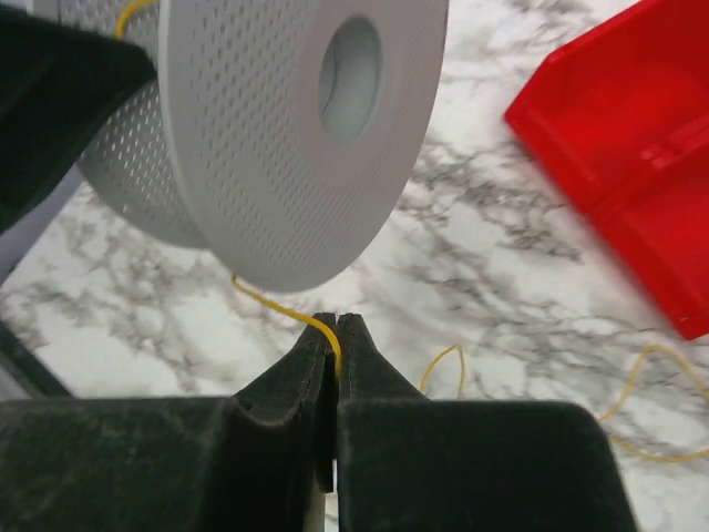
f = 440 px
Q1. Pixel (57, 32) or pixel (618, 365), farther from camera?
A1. Between pixel (57, 32) and pixel (618, 365), the greater distance from the camera belongs to pixel (618, 365).

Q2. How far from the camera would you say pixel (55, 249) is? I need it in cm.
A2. The distance between the lens and pixel (55, 249) is 52.6 centimetres.

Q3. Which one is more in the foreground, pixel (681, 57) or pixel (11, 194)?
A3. Depth-wise, of pixel (681, 57) and pixel (11, 194), the nearer is pixel (11, 194).

